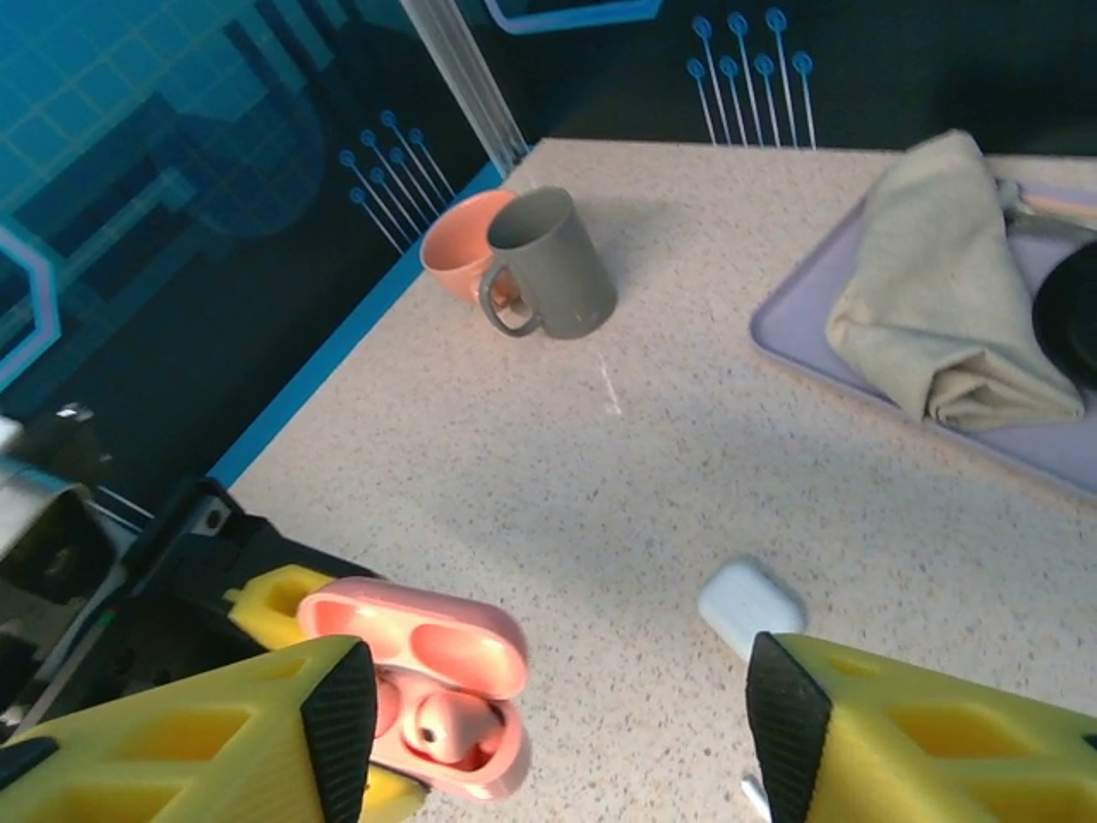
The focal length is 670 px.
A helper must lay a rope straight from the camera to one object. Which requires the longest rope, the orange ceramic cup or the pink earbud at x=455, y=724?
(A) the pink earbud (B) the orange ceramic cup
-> B
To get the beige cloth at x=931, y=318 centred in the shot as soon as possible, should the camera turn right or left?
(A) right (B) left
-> A
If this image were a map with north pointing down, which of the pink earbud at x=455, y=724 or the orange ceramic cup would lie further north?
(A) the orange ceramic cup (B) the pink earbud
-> B
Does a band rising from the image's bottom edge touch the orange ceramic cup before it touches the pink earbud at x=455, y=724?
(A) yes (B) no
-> B
